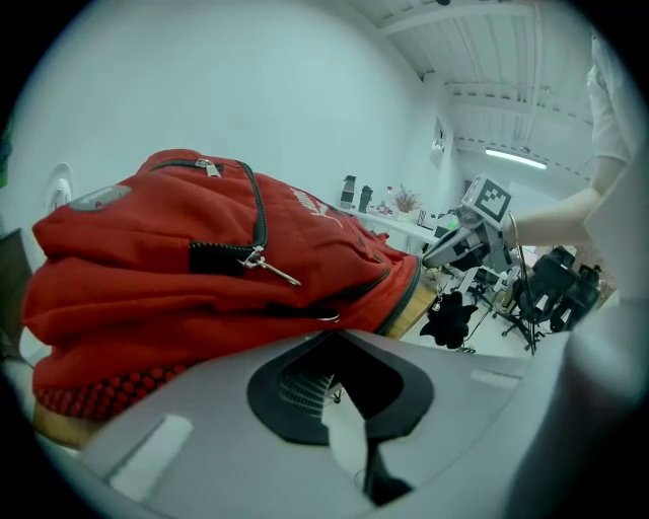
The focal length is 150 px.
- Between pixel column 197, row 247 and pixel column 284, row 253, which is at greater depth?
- pixel column 284, row 253
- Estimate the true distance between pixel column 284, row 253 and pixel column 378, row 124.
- 161.8 cm
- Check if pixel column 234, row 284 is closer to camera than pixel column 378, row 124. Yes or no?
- yes
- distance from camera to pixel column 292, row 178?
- 91.8 cm
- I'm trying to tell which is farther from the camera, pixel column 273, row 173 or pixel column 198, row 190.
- pixel column 273, row 173
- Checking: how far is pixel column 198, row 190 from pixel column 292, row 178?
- 97.3 cm
